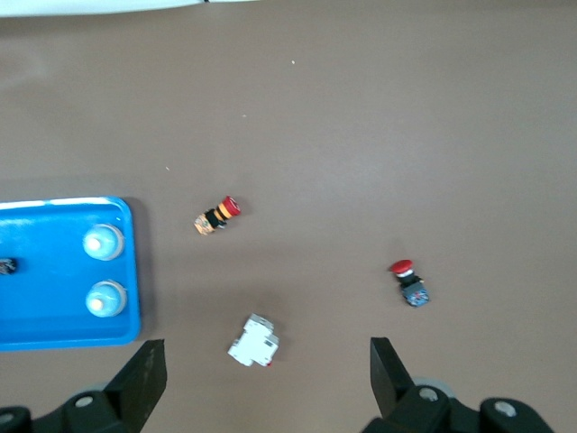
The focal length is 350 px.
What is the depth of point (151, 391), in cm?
13.5
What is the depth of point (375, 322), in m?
0.631
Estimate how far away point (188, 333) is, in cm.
64.1
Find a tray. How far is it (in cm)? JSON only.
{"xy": [45, 315], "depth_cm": 64.5}
